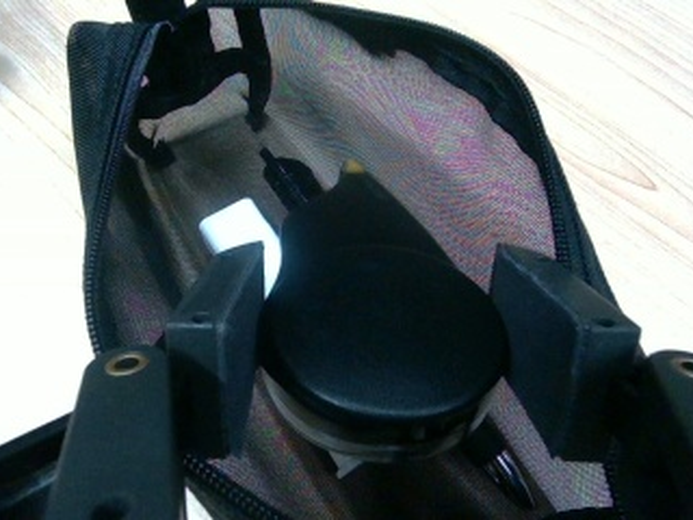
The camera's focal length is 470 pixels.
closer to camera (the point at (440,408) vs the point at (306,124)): The point at (440,408).
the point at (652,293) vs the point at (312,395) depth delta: 9.2cm.
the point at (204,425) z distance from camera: 7.2cm.
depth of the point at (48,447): 6.4cm.
